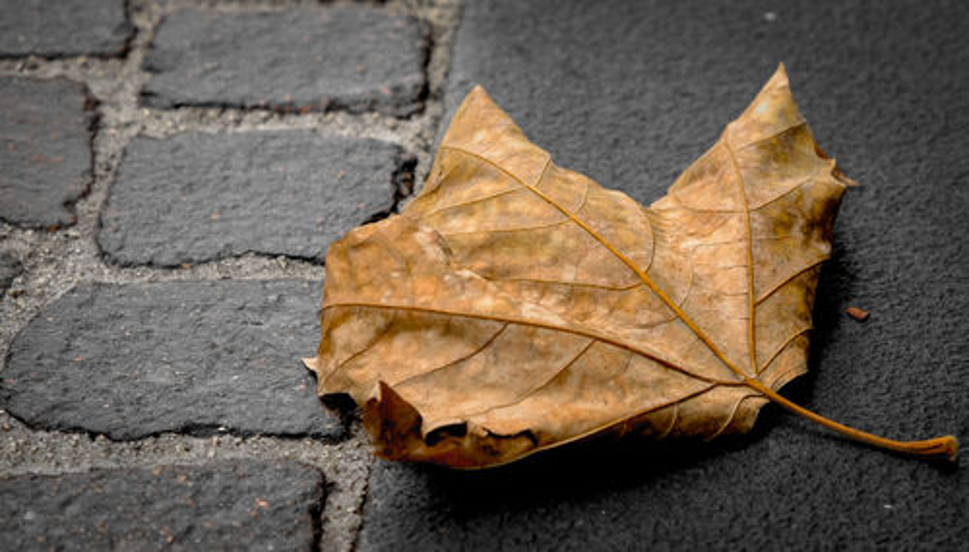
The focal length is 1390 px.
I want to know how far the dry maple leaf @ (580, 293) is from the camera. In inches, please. Approx. 15.2in.
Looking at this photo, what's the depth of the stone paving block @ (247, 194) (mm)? Approx. 489mm.
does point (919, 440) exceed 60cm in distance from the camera No.
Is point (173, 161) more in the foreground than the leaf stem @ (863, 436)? No.
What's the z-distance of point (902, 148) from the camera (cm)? Approx. 50.0cm.
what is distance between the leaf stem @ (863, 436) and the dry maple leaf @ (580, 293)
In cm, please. Approx. 8.9cm.
